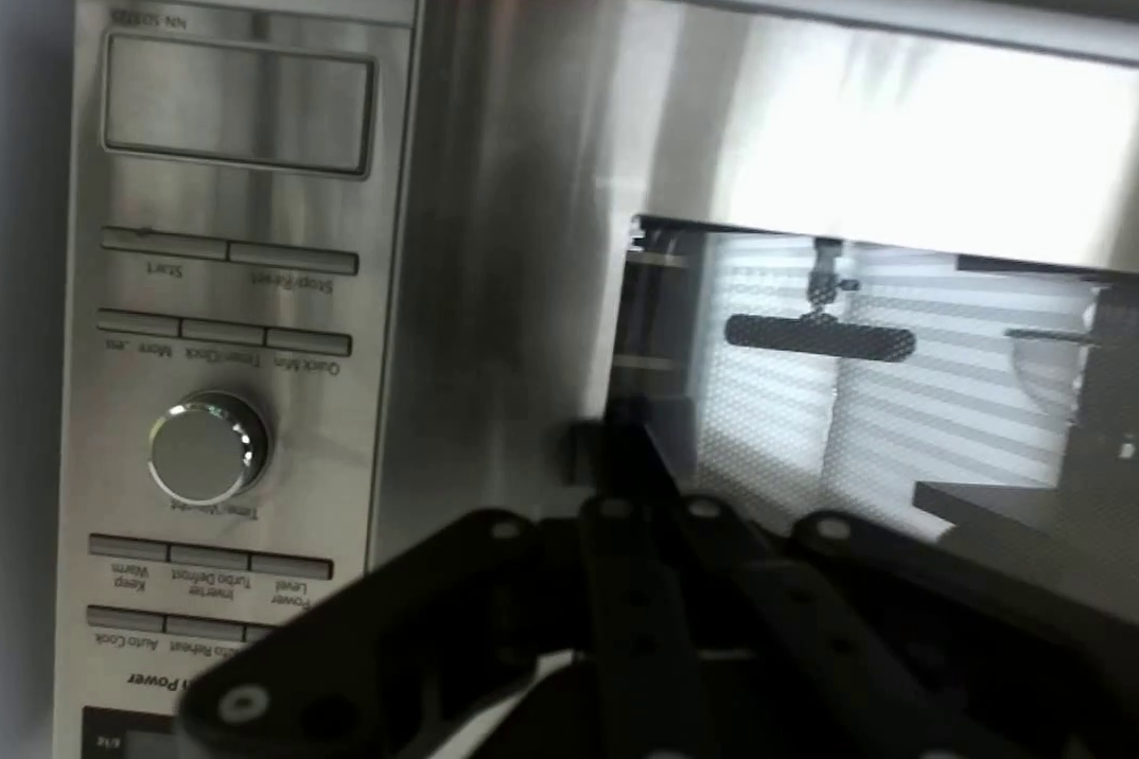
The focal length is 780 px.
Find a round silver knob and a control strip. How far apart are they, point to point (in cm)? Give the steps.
Round silver knob: pixel (200, 455), depth ~ 20.3 cm
Control strip: pixel (238, 208), depth ~ 20.5 cm
Difference in the image plane ~ 6.6 cm
Depth difference = 20.5 - 20.3 = 0.2 cm
Distance = sqrt(difference in the image plane**2 + depth difference**2) = sqrt(6.6**2 + 0.2**2) = 6.6 cm
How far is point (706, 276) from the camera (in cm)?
21.4
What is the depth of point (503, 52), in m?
0.199
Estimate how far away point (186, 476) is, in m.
0.204
